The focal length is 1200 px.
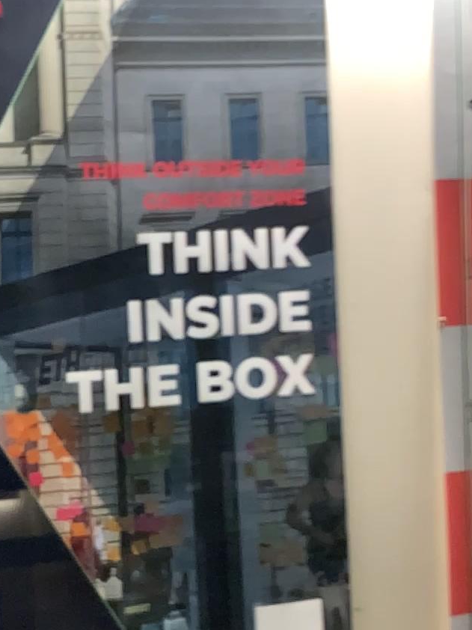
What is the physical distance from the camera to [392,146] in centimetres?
161

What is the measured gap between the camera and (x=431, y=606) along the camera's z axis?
1640mm

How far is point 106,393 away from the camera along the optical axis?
1.45 meters

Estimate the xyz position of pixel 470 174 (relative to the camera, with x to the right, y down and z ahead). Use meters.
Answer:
(0.31, -0.19, 1.66)

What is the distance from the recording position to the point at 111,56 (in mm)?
1449

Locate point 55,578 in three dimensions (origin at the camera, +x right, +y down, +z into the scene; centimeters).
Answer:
(-22, 32, 143)

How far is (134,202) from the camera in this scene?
4.80ft

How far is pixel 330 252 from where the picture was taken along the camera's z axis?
1574 millimetres

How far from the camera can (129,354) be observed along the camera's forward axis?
1.47 metres

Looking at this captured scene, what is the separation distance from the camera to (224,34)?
1.51m

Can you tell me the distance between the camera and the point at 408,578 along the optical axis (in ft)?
5.35
